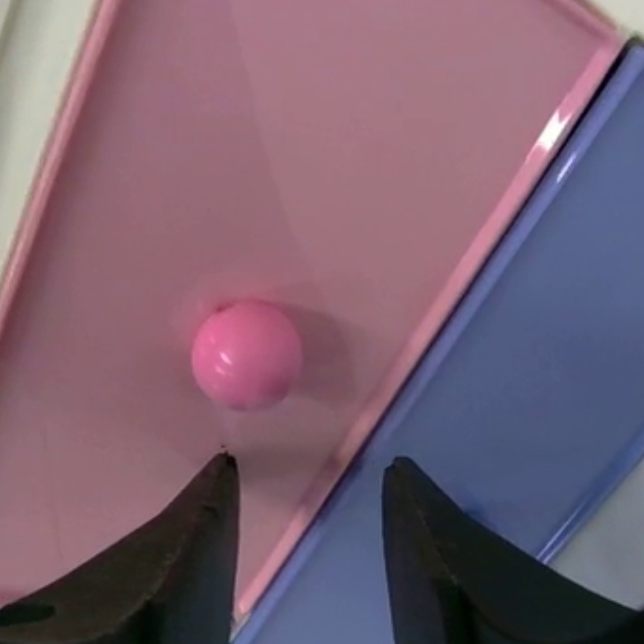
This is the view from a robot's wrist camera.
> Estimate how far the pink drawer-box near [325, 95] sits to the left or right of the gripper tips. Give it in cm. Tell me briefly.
Probably 0.3 cm right.
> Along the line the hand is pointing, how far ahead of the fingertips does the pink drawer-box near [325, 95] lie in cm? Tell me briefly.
About 2.3 cm, forward only.
